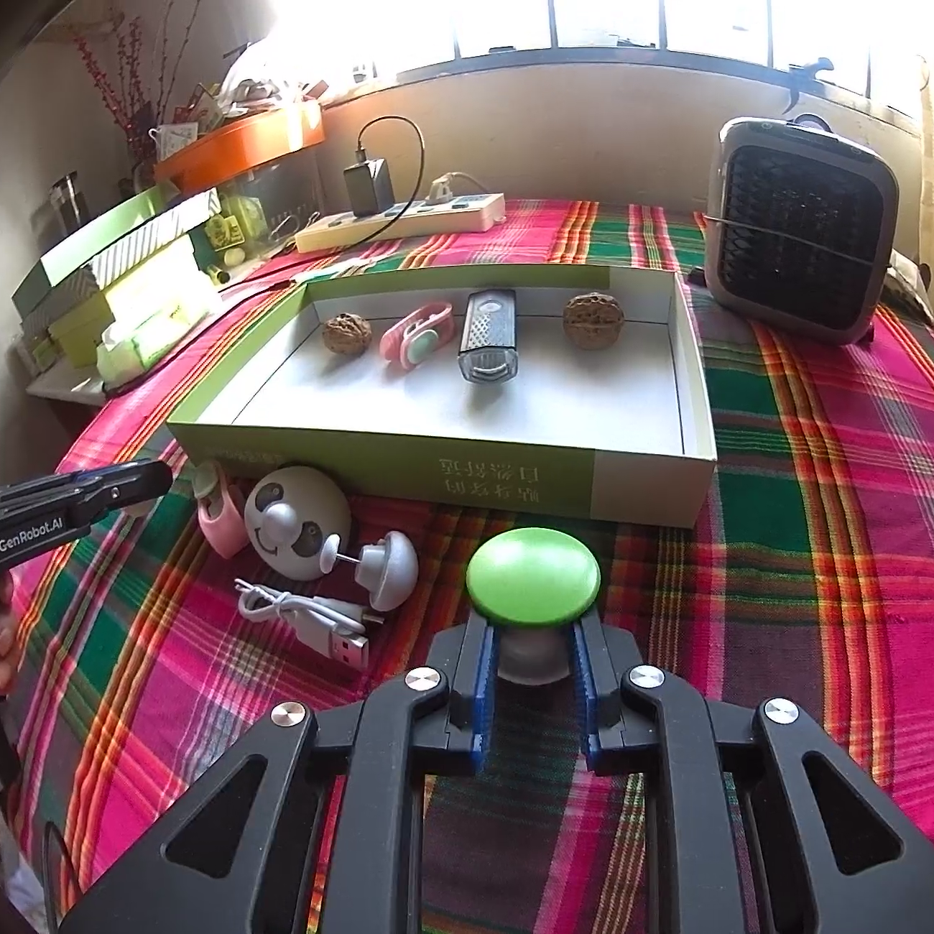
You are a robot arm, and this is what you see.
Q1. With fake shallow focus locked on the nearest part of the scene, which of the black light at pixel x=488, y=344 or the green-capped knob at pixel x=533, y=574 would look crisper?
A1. The green-capped knob

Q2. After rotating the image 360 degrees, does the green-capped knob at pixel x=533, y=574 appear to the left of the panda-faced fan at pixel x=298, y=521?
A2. No

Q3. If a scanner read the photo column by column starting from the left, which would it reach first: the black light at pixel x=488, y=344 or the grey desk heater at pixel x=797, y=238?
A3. The black light

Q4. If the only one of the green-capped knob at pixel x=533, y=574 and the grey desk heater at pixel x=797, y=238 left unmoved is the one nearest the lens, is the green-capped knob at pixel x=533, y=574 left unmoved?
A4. Yes

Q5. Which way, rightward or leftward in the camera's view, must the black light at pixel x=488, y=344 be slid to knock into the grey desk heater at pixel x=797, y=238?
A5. Rightward

